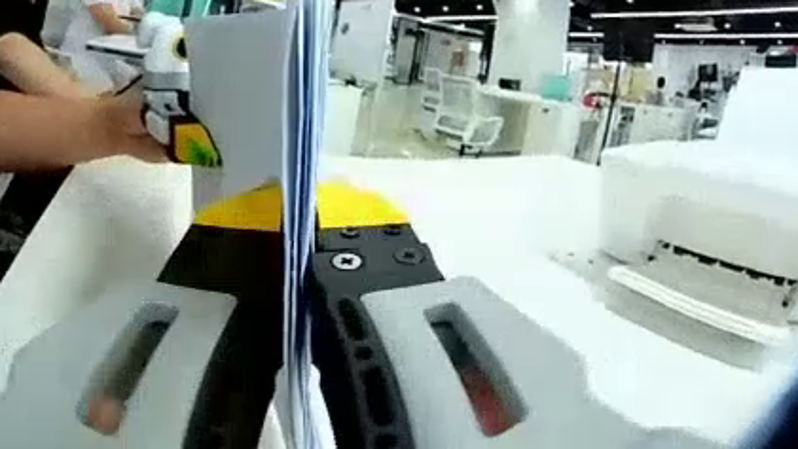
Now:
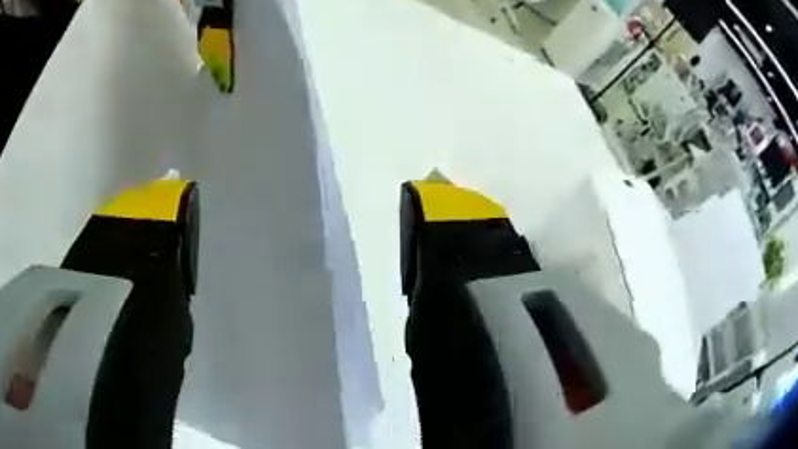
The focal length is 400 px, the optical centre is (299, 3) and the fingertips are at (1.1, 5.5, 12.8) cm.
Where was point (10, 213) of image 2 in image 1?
out of view
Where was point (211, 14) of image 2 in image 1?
[178, 119]
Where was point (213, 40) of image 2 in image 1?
[188, 133]
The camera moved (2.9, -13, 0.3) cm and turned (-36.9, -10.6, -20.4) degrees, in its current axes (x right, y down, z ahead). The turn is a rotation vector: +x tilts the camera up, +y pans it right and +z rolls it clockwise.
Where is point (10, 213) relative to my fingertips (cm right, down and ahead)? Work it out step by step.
In image 1: out of view, so can't triangulate
Depth by eye ≈ 21.0 cm
Right of the camera ≈ -21.8 cm
Down from the camera ≈ 15.8 cm
Offset = (right, down, depth) - fingertips = (-21.8, 15.8, 21.0) - (1.1, 5.5, 12.8) = (-22.9, 10.3, 8.2) cm
Would the fingertips close on that exact spot? no
